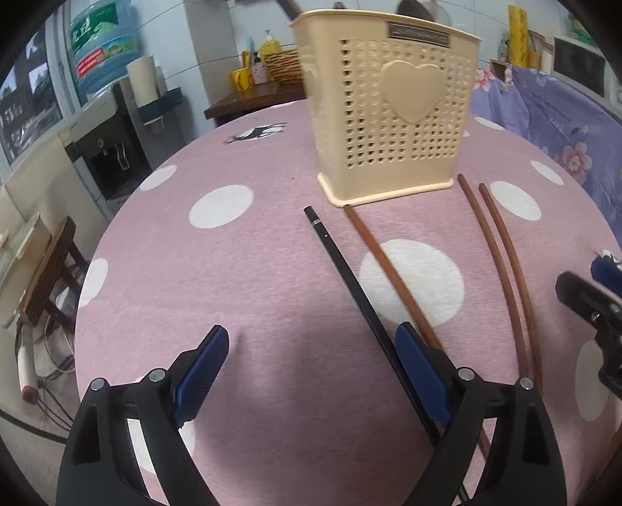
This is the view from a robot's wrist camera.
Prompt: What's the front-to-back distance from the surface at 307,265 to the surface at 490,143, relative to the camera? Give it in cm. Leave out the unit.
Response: 11.4

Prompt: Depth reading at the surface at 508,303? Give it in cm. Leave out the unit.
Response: 11.9

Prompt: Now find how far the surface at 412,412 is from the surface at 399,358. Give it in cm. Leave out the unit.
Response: 3.1

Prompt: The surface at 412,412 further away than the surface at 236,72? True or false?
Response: false

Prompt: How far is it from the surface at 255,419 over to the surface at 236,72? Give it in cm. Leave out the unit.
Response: 113.2

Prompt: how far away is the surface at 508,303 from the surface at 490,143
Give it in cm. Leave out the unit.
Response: 31.7

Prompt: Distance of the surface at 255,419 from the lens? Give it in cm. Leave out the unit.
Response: 10.1

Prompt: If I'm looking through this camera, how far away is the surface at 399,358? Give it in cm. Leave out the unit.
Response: 11.2

